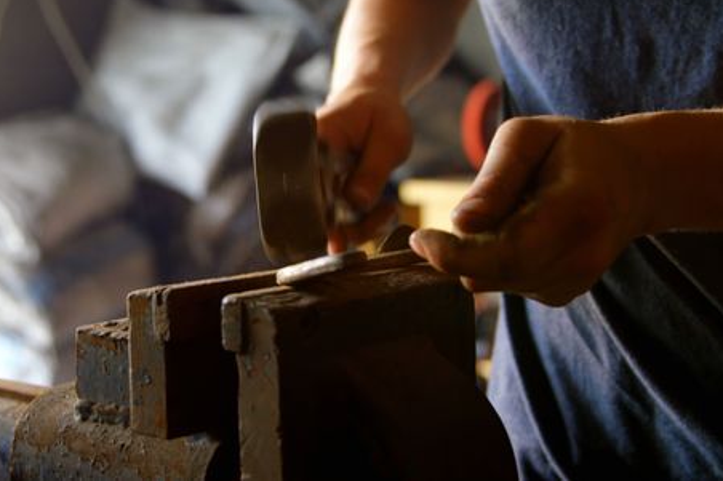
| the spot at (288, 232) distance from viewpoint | 98 cm |
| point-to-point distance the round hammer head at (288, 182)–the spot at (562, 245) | 19 cm |
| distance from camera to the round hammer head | 98 cm |
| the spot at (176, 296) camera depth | 89 cm |
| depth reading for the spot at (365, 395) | 87 cm |
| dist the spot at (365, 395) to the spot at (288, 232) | 14 cm |
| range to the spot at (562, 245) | 84 cm |
